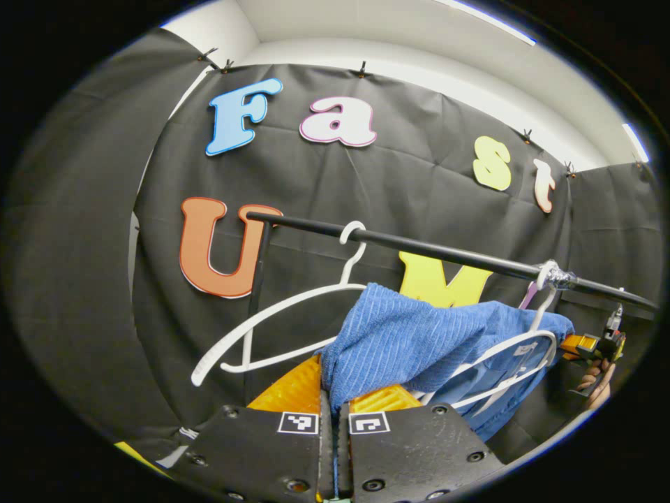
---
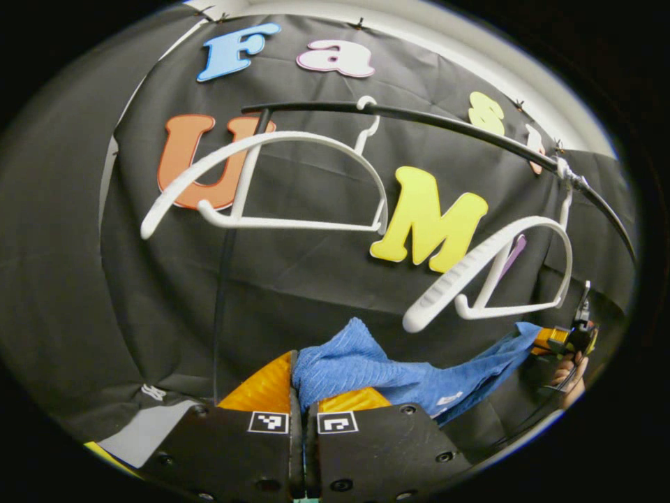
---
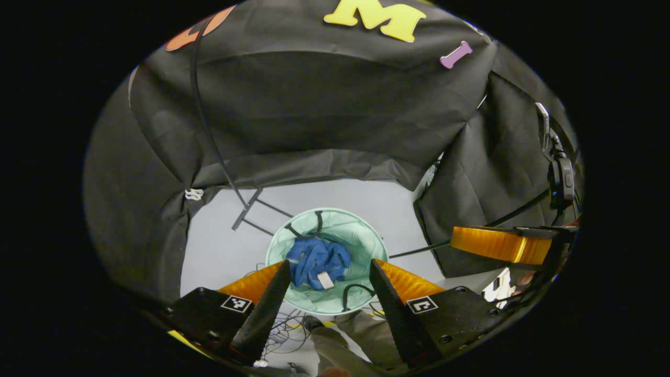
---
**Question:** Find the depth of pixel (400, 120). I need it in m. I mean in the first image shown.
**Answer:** Roughly 0.57 m.

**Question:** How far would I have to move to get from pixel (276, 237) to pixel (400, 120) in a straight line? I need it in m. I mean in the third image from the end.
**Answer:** Around 0.56 m, point to point.

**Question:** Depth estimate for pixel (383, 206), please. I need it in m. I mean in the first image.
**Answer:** Roughly 0.58 m from the viewpoint.

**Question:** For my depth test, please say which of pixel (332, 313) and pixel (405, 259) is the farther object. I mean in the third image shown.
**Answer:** pixel (405, 259)

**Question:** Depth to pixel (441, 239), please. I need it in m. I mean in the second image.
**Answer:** Pixel (441, 239) sits about 0.61 m away.

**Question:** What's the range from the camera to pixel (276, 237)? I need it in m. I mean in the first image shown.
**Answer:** Around 0.55 m.

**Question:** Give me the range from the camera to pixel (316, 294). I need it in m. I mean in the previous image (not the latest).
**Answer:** It's 0.59 m away.

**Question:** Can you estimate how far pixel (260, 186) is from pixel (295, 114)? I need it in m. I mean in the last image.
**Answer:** The distance is about 0.58 m.

